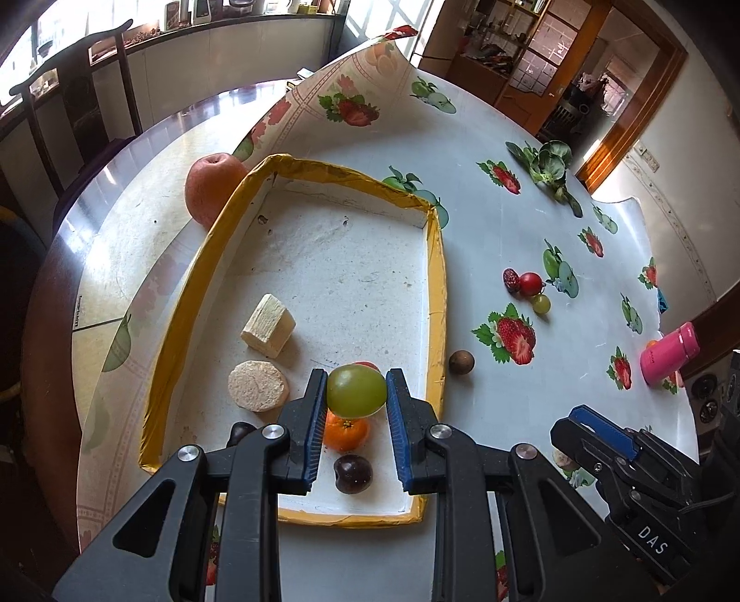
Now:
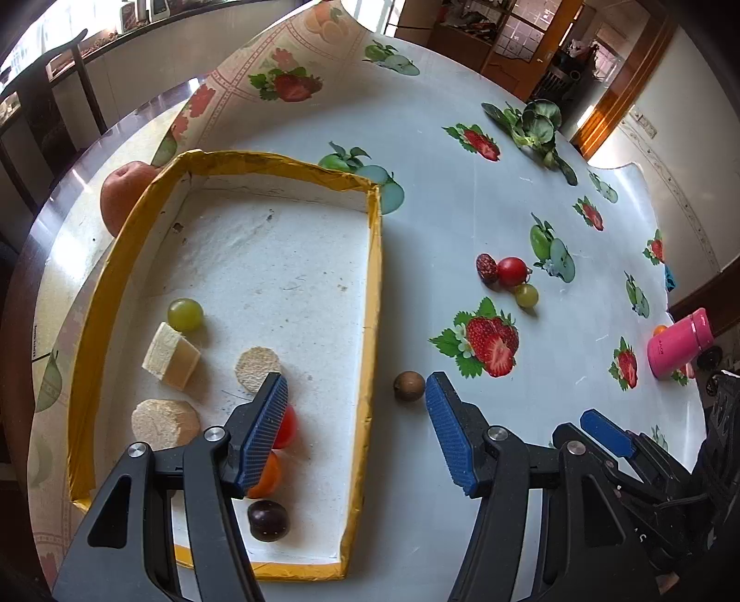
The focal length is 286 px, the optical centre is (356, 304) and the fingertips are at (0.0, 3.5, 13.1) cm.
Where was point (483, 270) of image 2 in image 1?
[509, 281]
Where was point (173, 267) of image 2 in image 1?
[260, 253]
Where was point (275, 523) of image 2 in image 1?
[364, 472]
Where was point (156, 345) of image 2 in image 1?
[261, 312]
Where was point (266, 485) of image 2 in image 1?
[354, 440]
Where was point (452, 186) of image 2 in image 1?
[484, 213]
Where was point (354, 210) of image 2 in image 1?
[412, 225]
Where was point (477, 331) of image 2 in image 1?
[505, 328]
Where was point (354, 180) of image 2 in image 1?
[416, 201]
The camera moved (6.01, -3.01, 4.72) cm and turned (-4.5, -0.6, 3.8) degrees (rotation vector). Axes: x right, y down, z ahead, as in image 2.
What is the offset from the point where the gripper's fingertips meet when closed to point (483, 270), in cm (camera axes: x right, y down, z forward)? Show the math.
Match in image 1: (509, 281)
Lens distortion: too large to triangulate
Estimated depth ≈ 24.5 cm
Right of the camera ≈ 11.8 cm
Down from the camera ≈ -3.1 cm
From the fingertips = (right, down, depth) - fingertips = (11.8, -3.1, 24.5) - (0.0, 3.5, 13.1) = (11.8, -6.6, 11.4) cm
If I closed now, would that point be between the fingertips? no
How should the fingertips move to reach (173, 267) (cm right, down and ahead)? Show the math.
Match in image 1: (260, 253)
Lens distortion: too large to triangulate
Estimated depth ≈ 19.6 cm
Right of the camera ≈ -14.9 cm
Down from the camera ≈ -2.9 cm
From the fingertips = (right, down, depth) - fingertips = (-14.9, -2.9, 19.6) - (0.0, 3.5, 13.1) = (-14.9, -6.4, 6.5) cm
If I closed now, would that point be between the fingertips? no
